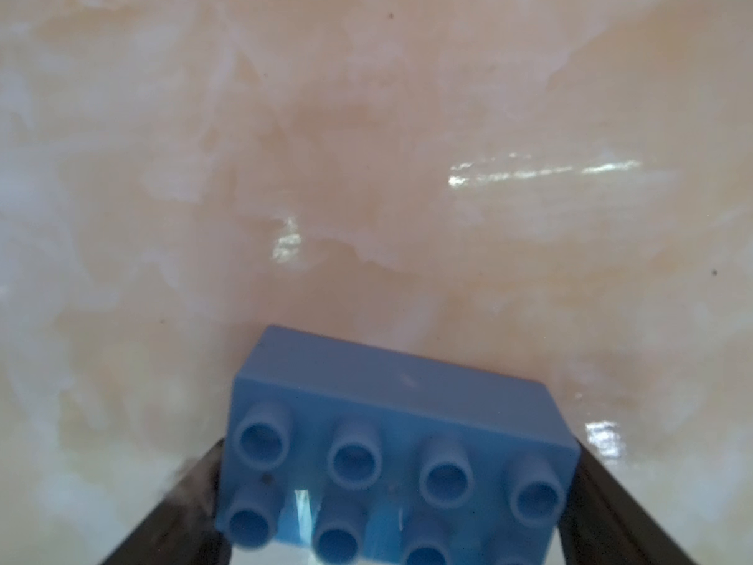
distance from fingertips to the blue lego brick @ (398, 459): 25 mm.
